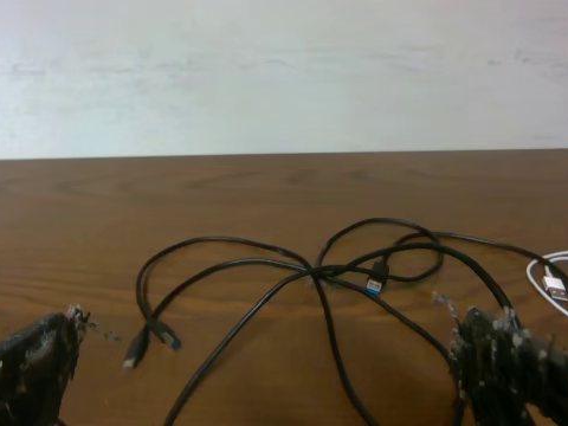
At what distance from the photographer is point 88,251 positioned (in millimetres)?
398

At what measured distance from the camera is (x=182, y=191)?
0.508 metres

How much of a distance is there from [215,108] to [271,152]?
0.363ft

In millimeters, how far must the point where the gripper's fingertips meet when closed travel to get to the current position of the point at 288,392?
190

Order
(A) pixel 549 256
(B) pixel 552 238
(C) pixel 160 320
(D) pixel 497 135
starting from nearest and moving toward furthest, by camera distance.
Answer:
(C) pixel 160 320, (A) pixel 549 256, (B) pixel 552 238, (D) pixel 497 135

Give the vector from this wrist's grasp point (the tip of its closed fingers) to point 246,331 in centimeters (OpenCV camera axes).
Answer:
(-2.3, 6.1, 21.3)

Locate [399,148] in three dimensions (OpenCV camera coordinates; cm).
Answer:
(18.0, -10.1, 61.5)

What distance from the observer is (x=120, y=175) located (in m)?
0.551

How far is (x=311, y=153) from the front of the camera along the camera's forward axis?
0.607m

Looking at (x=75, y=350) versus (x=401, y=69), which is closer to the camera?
(x=75, y=350)

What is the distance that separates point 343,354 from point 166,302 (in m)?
0.157

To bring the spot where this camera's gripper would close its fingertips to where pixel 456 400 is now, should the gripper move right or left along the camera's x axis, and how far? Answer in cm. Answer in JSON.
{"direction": "right", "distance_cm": 11.9}

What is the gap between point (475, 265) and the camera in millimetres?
371

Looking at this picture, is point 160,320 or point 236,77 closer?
point 160,320

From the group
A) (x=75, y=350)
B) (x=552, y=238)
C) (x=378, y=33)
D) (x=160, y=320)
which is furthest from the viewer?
(x=378, y=33)

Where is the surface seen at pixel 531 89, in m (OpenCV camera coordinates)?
(0.352, -0.177, 0.568)

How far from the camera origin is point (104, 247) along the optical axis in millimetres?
404

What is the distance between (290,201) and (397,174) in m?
0.161

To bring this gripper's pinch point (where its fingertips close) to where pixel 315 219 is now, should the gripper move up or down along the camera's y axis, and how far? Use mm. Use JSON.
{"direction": "up", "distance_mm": 27}

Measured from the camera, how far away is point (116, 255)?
393mm

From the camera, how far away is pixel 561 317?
31.6 cm

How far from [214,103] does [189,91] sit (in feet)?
0.134

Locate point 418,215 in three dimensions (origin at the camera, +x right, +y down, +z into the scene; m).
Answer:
(0.151, 0.003, 0.446)

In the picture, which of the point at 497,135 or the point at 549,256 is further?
the point at 497,135

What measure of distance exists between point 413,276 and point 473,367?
27.7cm

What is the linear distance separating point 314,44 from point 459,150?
0.272 metres

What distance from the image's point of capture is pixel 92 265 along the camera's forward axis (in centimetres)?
37.8
